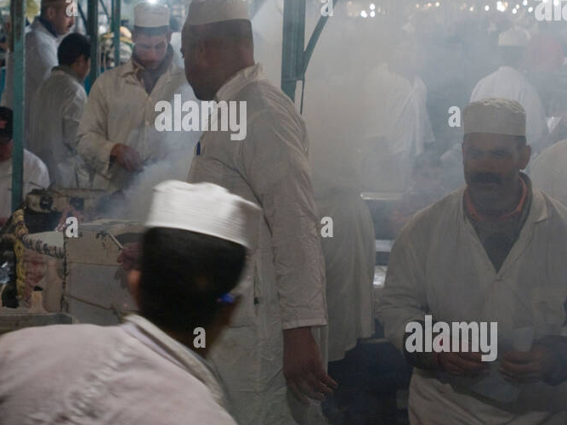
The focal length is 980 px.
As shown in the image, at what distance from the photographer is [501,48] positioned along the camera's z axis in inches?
475

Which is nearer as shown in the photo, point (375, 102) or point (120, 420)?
point (120, 420)

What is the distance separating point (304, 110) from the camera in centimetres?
619

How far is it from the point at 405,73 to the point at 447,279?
8.82m

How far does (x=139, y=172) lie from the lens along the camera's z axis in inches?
223

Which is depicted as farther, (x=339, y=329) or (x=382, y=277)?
(x=382, y=277)

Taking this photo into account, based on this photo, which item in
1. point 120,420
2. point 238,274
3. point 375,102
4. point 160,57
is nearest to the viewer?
point 120,420

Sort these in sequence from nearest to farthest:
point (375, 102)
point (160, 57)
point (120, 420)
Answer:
point (120, 420) < point (160, 57) < point (375, 102)

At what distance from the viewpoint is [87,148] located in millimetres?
6057

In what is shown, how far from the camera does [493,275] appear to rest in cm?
366

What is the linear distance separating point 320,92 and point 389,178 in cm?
372

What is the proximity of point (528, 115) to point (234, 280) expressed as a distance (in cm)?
825

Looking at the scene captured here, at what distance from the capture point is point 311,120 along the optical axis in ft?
19.3

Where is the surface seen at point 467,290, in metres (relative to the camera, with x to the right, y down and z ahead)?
(0.67, 0.28, 3.68)

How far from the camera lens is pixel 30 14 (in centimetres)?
2009

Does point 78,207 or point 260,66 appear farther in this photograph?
point 78,207

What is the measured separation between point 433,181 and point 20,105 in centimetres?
546

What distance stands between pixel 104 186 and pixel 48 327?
4647 millimetres

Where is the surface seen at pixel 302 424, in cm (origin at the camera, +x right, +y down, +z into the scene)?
(7, 78, 368)

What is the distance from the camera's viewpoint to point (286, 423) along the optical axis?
11.7ft

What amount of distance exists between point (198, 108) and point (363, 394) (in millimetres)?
2142

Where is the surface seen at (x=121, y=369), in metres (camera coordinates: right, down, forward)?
(-0.28, 0.27, 1.67)

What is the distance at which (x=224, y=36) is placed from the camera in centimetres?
363
